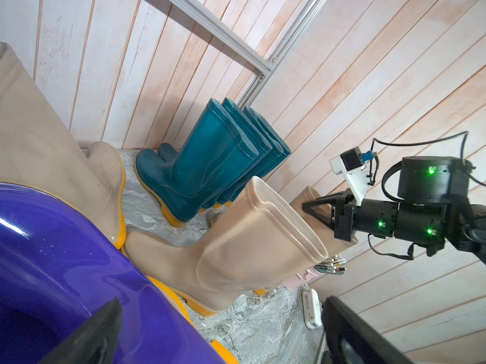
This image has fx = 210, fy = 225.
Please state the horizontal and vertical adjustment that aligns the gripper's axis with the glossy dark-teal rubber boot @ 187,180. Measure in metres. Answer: left 0.08 m, down 0.11 m
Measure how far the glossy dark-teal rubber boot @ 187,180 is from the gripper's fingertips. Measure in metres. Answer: 0.40 m
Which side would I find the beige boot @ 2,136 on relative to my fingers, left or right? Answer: left
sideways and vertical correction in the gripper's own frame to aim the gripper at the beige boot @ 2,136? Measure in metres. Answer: left 0.19 m, up 0.05 m
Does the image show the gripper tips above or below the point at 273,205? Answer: below
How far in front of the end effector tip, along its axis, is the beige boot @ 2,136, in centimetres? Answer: 12 cm
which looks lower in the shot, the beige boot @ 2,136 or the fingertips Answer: the fingertips
